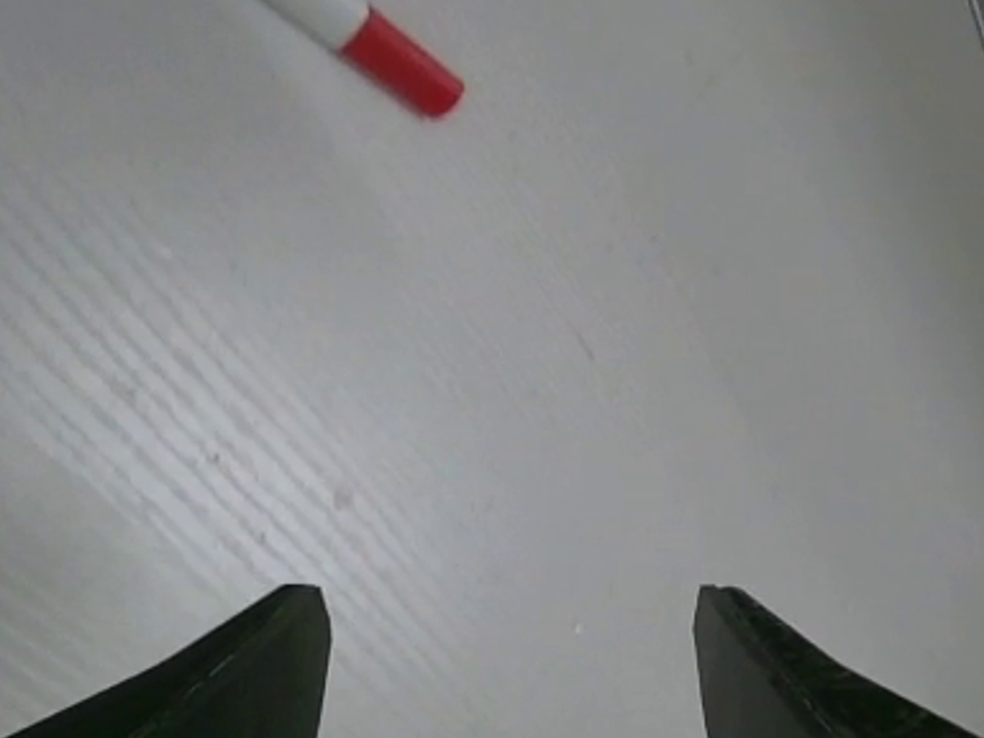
How far are you from the thin white red-tipped pen? Measure from the fingertips. Spell it out.
=> fourteen centimetres
